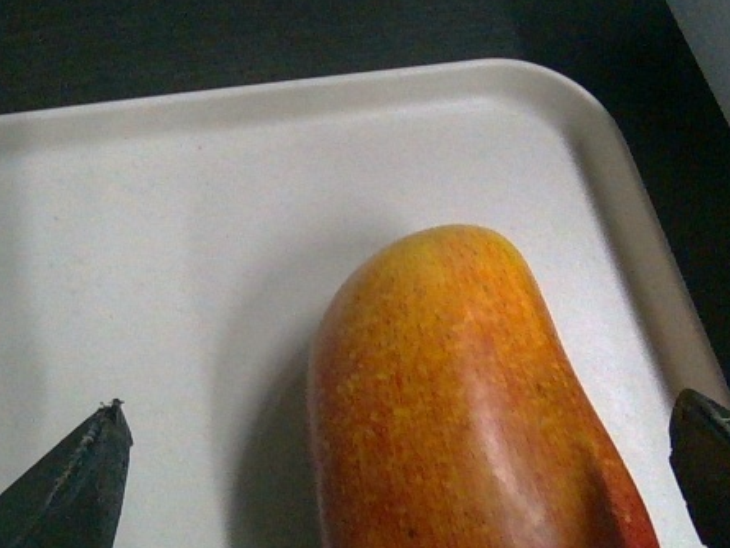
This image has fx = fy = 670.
camera to the point at (220,415) distance pls
Measure in inches. A rough figure will do.
6
Who is nearer to the camera, the point at (225,432) or the point at (245,117)?
point at (225,432)
depth of the point at (589,537)
Measure in inches. A rough figure will do.
4
Tell me the distance from the viewpoint to the point at (235,350). Measure in inches. A rough figure will do.
7
Please tell me the depth of the point at (281,411) as seen from the camera. Measure in inches. A rough figure will do.
6
For the log: distance between the point at (245,117) and the point at (225,432), in inches? A rough figure will do.
4
need distance the point at (281,411) to the point at (589,537)
Measure in inches. A rough figure will do.
3
Kindly provide the distance between the point at (645,317) and the point at (235,350). Measure in inches. A rough figure will do.
4
